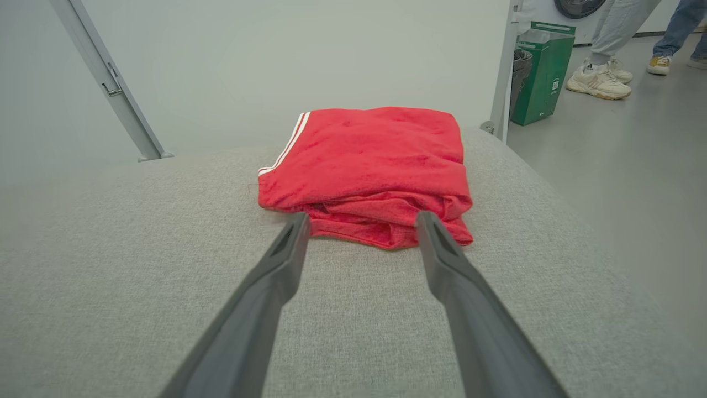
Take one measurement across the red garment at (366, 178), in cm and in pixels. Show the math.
Real size ≈ 19.0 cm
Opposite edges: (258, 178), (466, 178)
Apparent size = 466 − 258 = 208 px
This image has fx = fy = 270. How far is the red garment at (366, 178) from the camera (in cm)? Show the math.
Distance from the camera = focal length × real size / apparent size = 270 × 19.0 / 208 = 24.7 cm
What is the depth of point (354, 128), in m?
0.281
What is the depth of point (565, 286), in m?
0.198
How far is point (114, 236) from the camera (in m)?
0.278
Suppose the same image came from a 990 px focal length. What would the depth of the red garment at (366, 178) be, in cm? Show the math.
Distance from the camera = focal length × real size / apparent size = 990 × 19.0 / 208 = 90.4 cm
